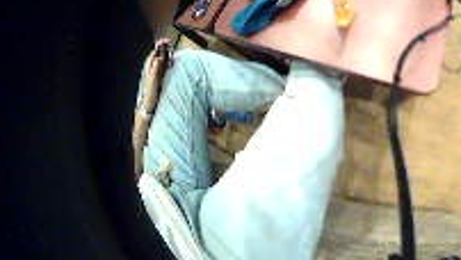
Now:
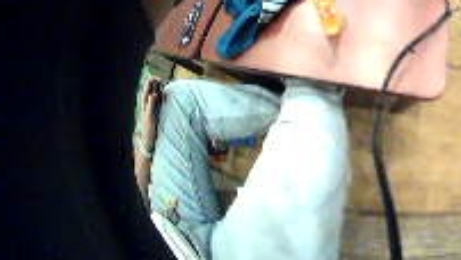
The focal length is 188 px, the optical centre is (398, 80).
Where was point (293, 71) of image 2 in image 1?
[302, 54]
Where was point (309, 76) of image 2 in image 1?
[317, 60]
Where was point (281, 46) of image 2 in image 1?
[294, 30]
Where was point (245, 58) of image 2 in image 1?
[259, 36]
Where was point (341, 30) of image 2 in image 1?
[351, 23]
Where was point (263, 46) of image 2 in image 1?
[277, 28]
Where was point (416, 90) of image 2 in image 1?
[411, 85]
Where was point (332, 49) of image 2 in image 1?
[341, 38]
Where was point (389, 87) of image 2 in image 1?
[388, 79]
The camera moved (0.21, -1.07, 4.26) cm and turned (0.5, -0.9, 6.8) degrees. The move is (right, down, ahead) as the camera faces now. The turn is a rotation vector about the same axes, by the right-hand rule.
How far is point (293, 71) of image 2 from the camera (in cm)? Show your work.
In image 1: (302, 54)
Lens distortion: too large to triangulate
Estimated depth ~ 31.4 cm
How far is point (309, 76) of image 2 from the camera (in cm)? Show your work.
In image 1: (317, 60)
Lens distortion: too large to triangulate
Estimated depth ~ 31.5 cm
